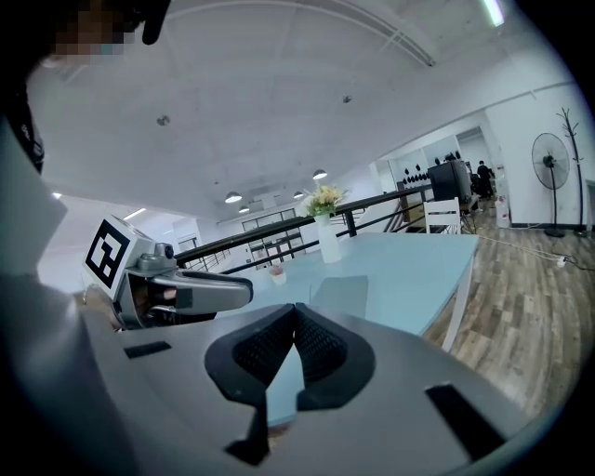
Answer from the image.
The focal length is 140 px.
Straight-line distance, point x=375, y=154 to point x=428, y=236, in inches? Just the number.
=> 159.3
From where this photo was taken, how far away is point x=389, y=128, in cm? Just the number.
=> 273.4
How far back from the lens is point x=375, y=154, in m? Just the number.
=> 3.486
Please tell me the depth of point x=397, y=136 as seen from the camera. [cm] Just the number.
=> 264.9
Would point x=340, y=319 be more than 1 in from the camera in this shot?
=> Yes
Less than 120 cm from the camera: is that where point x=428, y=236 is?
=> Yes
